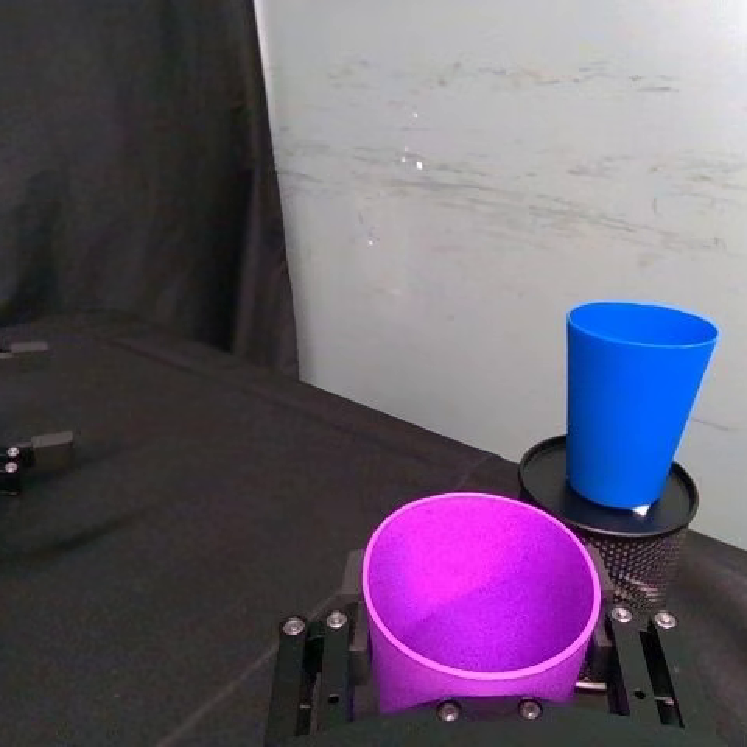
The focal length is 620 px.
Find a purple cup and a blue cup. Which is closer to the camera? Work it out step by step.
Purple cup: at (480, 584), depth: about 16.6 cm
Blue cup: at (638, 357), depth: about 24.1 cm
Comparison: 16.6 < 24.1
Closer to the camera: purple cup
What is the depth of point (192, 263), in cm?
86.8
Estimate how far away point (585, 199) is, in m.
0.667
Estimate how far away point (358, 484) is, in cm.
45.6
